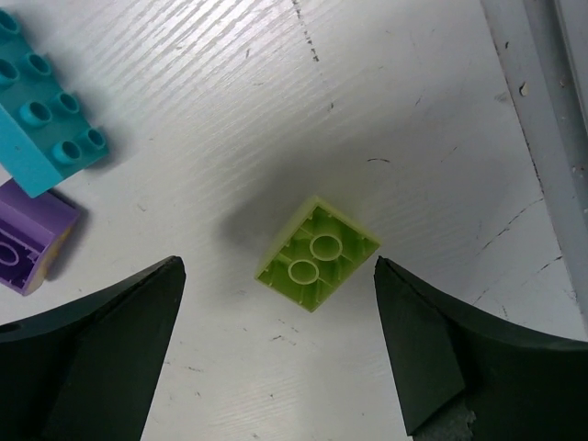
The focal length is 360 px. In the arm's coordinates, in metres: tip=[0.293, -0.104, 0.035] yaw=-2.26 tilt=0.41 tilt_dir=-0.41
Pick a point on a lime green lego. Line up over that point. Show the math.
Lime green lego: pixel (322, 245)
Spot straight below the gripper: (281, 256)
Offset right in the image ≈ 0.018 m
Offset up in the image ≈ 0.007 m
Image right, in the arm's axes = (cos(yaw), sin(yaw)) = (cos(-2.26), sin(-2.26)) = (-0.636, -0.772)
Image up, in the arm's axes = (-sin(yaw), cos(yaw)) = (0.772, -0.636)
Move = offset right * image right + offset up * image up = 0.018 * (-0.636, -0.772) + 0.007 * (0.772, -0.636) = (-0.006, -0.018) m
New position = tip + move = (0.293, -0.104) + (-0.006, -0.018) = (0.287, -0.122) m
Distance to move = sqrt((-0.006)^2 + (-0.018)^2) = 0.019 m
Already lined up (within 0.02 m)? 0.019 < 0.02, so yes
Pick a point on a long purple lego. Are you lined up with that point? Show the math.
Long purple lego: pixel (35, 225)
Spot straight below the gripper: (281, 256)
Offset right in the image ≈ -0.114 m
Offset up in the image ≈ 0.007 m
Image right, in the arm's axes = (cos(yaw), sin(yaw)) = (cos(-2.26), sin(-2.26)) = (-0.636, -0.772)
Image up, in the arm's axes = (-sin(yaw), cos(yaw)) = (0.772, -0.636)
Move = offset right * image right + offset up * image up = -0.114 * (-0.636, -0.772) + 0.007 * (0.772, -0.636) = (0.078, 0.084) m
New position = tip + move = (0.293, -0.104) + (0.078, 0.084) = (0.371, -0.020) m
Distance to move = sqrt(0.078^2 + 0.084^2) = 0.115 m
Lined up (within 0.02 m)? 0.115 >= 0.02, so no
